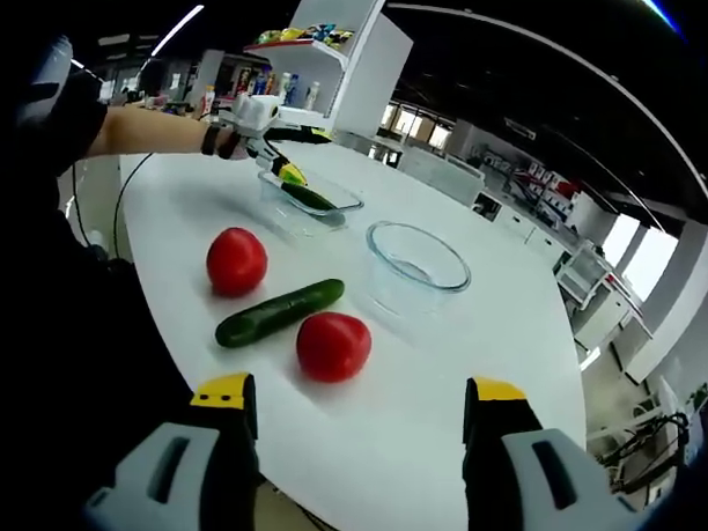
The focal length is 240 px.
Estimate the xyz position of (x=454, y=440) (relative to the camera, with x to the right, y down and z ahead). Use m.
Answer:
(0.098, 0.177, 0.184)

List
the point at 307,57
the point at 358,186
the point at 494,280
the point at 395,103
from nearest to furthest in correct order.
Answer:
1. the point at 494,280
2. the point at 358,186
3. the point at 307,57
4. the point at 395,103

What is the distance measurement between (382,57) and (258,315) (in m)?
3.544

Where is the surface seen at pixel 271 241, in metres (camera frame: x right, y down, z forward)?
(-0.129, -0.037, 0.363)

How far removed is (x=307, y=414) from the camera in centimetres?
17.9

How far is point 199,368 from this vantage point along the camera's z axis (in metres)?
0.175

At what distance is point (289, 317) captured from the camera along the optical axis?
0.769ft

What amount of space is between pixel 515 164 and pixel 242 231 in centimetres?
720.9

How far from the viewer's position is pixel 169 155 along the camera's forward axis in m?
0.540

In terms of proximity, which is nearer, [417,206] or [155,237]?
[155,237]

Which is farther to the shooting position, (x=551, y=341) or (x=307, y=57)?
(x=307, y=57)

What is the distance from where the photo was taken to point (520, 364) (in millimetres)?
296

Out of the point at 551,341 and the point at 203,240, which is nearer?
the point at 203,240

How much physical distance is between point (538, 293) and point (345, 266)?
1.861 ft

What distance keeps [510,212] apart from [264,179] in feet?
7.455

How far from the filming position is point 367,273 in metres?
0.374

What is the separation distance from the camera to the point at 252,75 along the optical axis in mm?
1015

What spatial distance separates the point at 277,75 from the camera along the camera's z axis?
1.168 m

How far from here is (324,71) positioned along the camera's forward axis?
1033 millimetres

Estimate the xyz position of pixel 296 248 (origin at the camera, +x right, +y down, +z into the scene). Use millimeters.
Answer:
(-88, -27, 368)

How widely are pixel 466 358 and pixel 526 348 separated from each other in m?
0.161

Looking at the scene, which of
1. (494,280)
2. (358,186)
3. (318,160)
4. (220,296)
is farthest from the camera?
(318,160)

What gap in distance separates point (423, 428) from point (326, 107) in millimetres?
1419
